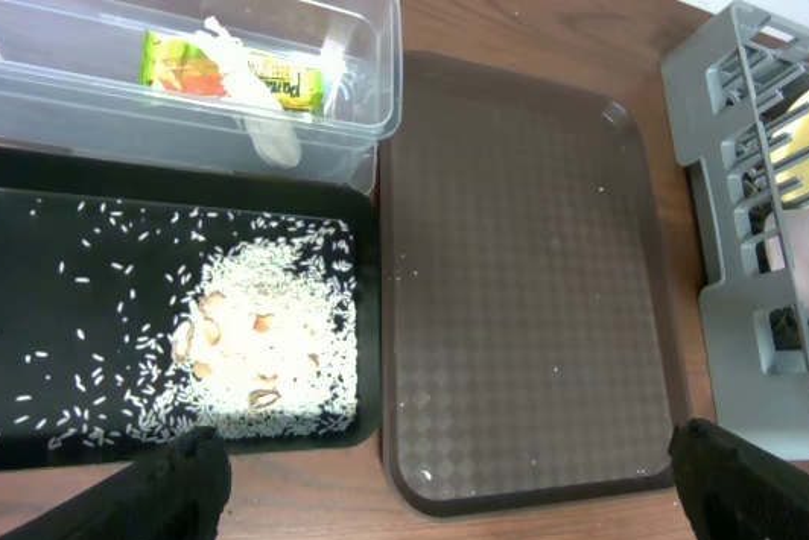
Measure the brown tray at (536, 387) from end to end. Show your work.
Real size ≈ 40.5 cm
Edges: (530, 79), (536, 504)
Size in pixels = √((536 - 530)² + (504 - 79)²) = 425 px
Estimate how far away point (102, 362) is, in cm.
31.4
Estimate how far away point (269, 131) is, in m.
0.320
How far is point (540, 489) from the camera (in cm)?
40.0
